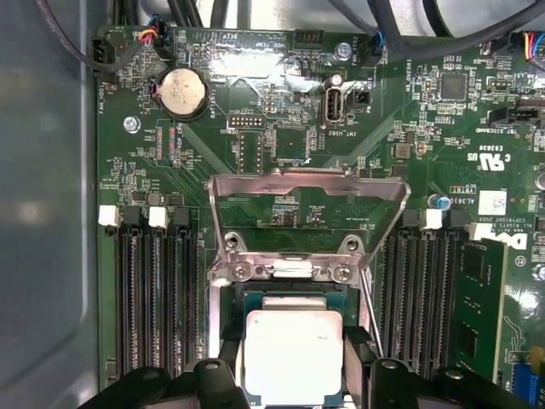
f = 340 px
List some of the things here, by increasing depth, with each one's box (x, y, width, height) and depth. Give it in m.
black cable: [368, 0, 177, 60]; 0.145 m
black memory slot: [439, 232, 26, 134]; 0.153 m
green motherboard: [97, 29, 448, 361]; 0.155 m
black memory slot: [129, 229, 17, 140]; 0.156 m
black memory slot: [400, 234, 18, 132]; 0.157 m
black memory slot: [411, 238, 17, 135]; 0.159 m
black memory slot: [380, 235, 17, 121]; 0.159 m
black memory slot: [420, 232, 20, 146]; 0.160 m
black memory slot: [162, 232, 19, 145]; 0.160 m
black memory slot: [178, 228, 20, 138]; 0.160 m
black memory slot: [109, 229, 18, 149]; 0.160 m
black memory slot: [389, 232, 18, 127]; 0.161 m

